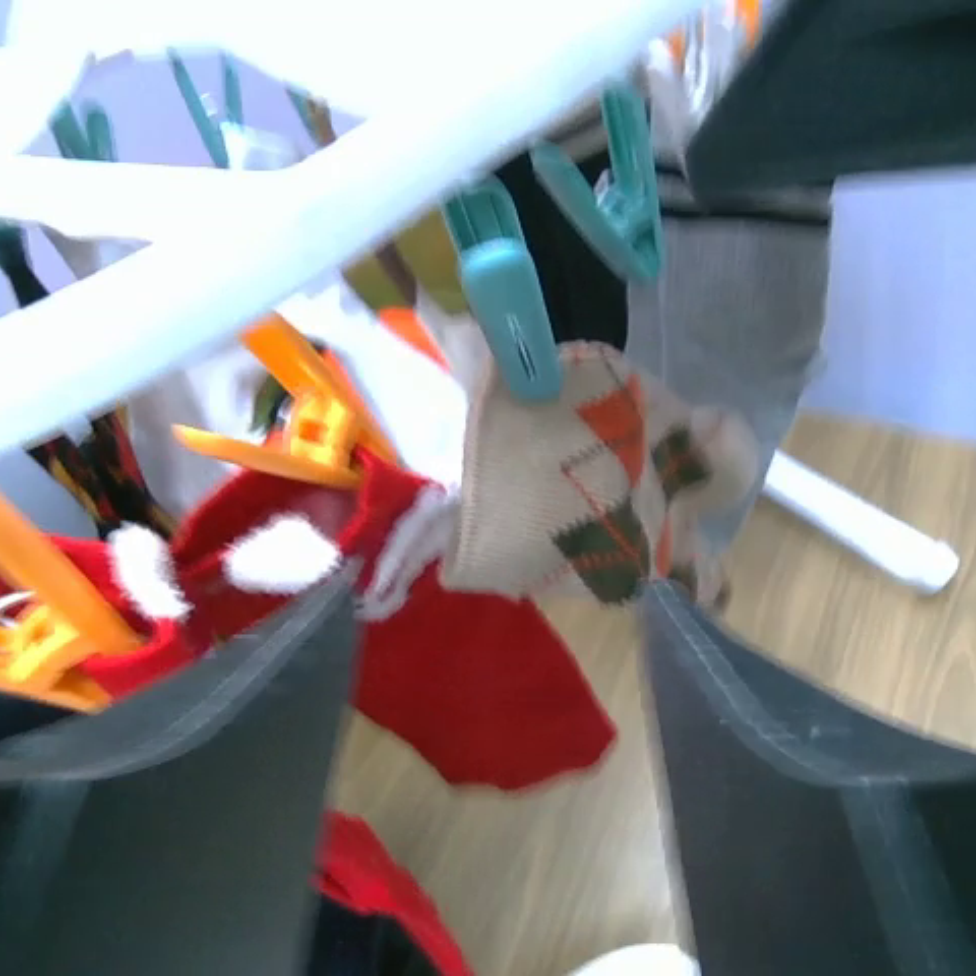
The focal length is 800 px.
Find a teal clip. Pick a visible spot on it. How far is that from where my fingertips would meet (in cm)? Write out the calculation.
Where the fingertips would meet: at (497, 598), depth ~ 14.9 cm
Teal clip: at (505, 310), depth ~ 17.3 cm
Forward = object depth - fingertip depth = 17.3 - 14.9 = 2.4 cm
Right of the fingertips ~ 0.1 cm
Down from the fingertips ~ -6.0 cm
Distance = sqrt(forward**2 + right**2 + down**2) = sqrt(2.4**2 + 0.1**2 + (-6.0)**2) = 6.5 cm
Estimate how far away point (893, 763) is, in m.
0.065
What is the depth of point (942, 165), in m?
0.125
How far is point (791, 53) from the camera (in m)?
0.127
